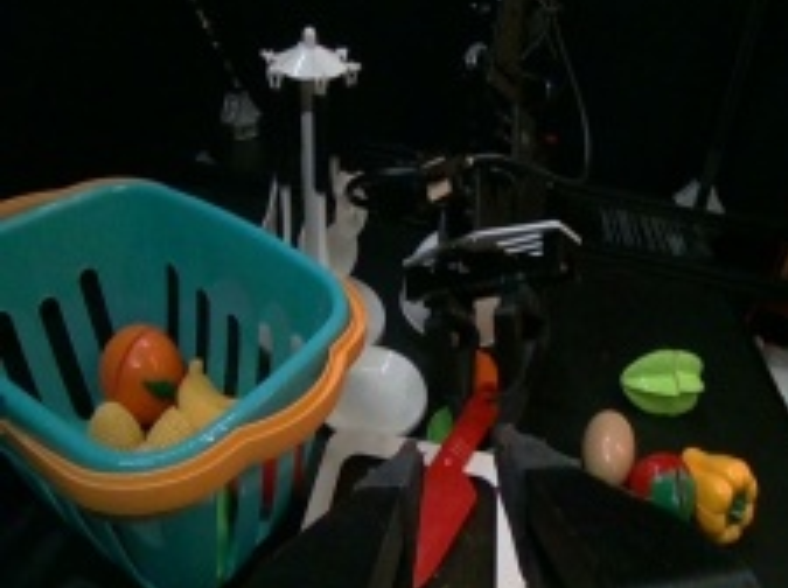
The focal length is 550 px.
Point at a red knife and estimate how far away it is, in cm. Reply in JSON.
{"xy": [450, 495], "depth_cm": 39.7}
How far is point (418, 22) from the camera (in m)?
0.913
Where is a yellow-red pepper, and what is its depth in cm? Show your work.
Pixel: (726, 488)
Opposite edges: (696, 499), (755, 486)
Size in the image = sqrt((755 - 696)**2 + (499 - 486)**2) = 60 px
True size ~ 5.0 cm
Depth = focal length * true size / size in the image = 550 * 5.0 / 60 = 45.8 cm
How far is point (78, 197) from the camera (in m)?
0.407
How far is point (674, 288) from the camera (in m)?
0.755
